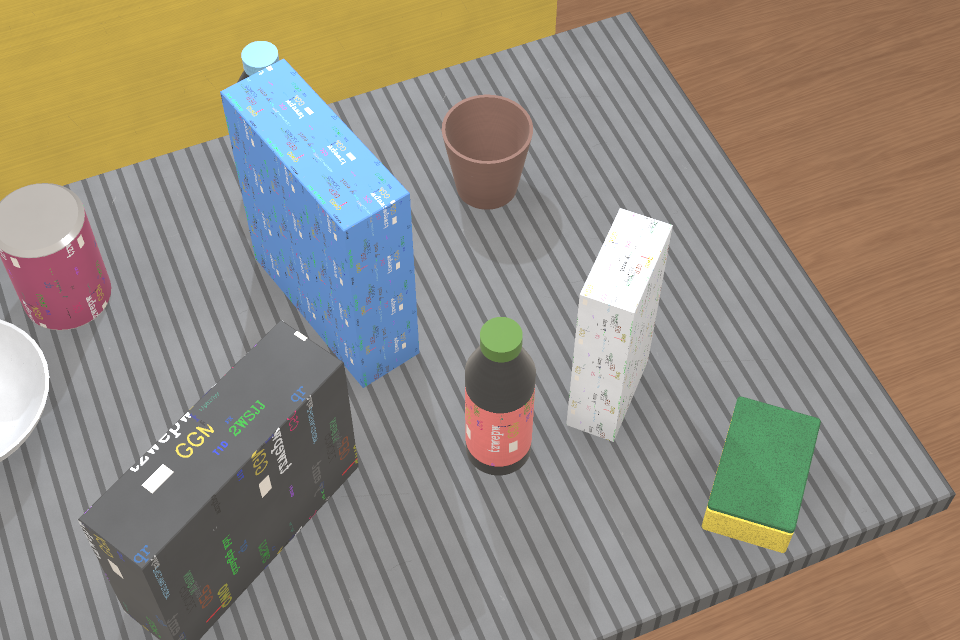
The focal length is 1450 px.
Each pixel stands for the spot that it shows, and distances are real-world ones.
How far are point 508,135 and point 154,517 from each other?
1.647 ft

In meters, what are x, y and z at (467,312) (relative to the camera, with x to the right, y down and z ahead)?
(-0.011, -0.006, 1.224)

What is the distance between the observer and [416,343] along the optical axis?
1.185 meters

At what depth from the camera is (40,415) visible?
1119 mm

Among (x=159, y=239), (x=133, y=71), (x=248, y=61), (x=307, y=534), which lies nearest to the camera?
(x=307, y=534)

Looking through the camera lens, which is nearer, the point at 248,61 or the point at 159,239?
the point at 248,61

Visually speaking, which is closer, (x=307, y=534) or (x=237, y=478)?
(x=237, y=478)

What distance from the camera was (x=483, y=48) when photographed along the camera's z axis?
1.651m

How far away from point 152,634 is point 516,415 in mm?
311

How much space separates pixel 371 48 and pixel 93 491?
25.46 inches

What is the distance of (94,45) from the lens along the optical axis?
1.421 metres

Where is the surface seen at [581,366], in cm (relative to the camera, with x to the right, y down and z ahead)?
(7.6, 3.5, 108.4)

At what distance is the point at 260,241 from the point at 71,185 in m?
0.211

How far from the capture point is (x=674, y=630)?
1.802m

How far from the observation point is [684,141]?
133.0 cm

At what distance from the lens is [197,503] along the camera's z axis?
0.952 metres

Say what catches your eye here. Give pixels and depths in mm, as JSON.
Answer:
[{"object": "box", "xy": [325, 220], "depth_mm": 1029}]

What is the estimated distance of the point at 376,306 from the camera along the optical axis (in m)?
1.105
